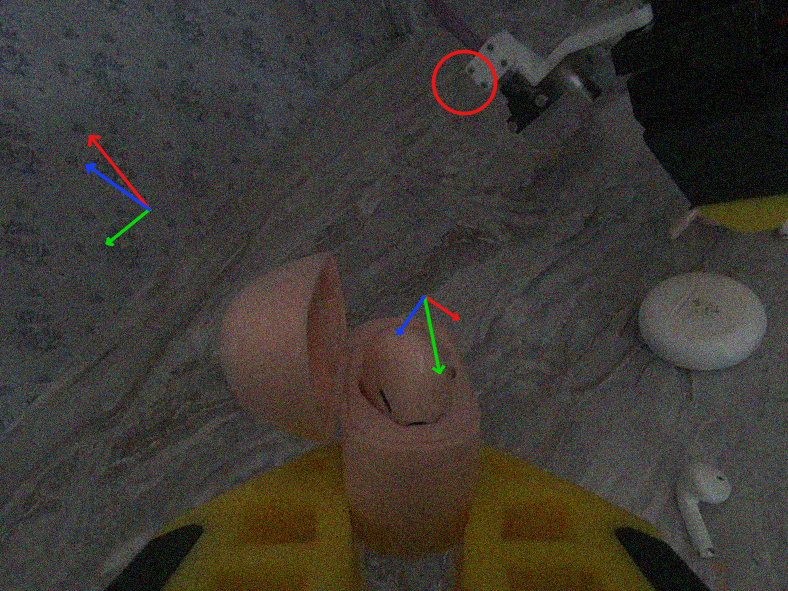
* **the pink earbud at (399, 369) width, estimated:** 13 millimeters
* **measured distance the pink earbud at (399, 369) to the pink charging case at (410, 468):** 13 millimeters
